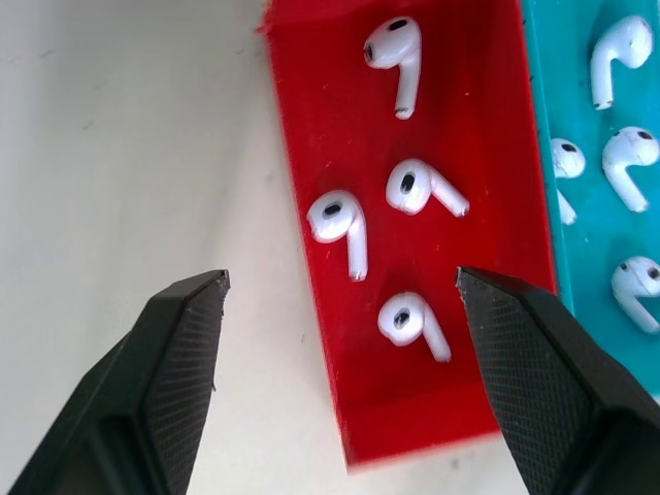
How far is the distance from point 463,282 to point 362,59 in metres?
0.106

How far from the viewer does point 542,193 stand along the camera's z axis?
142mm

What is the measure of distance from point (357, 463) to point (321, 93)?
13.7cm

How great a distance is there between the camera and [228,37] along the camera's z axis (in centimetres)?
17.0

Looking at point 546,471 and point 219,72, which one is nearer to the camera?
point 546,471

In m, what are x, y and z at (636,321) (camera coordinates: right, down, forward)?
(0.135, 0.032, 0.174)

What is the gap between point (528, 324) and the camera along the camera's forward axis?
0.235ft

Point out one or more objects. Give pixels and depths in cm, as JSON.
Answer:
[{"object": "earbuds", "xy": [339, 217], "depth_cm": 15.8}, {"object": "teal tray", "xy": [607, 124], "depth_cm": 17.3}]

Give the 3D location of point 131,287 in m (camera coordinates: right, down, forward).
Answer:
(-0.082, 0.017, 0.176)

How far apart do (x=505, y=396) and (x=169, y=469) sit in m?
0.062

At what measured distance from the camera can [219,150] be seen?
17.5cm

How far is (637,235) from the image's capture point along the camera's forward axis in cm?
17.6

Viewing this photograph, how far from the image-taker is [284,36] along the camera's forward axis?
0.522 feet

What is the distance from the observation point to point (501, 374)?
0.080 m

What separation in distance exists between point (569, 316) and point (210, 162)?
0.146m

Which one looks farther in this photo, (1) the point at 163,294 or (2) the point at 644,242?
(2) the point at 644,242

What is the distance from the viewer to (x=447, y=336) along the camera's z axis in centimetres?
17.2

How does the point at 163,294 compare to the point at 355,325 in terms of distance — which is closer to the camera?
the point at 163,294
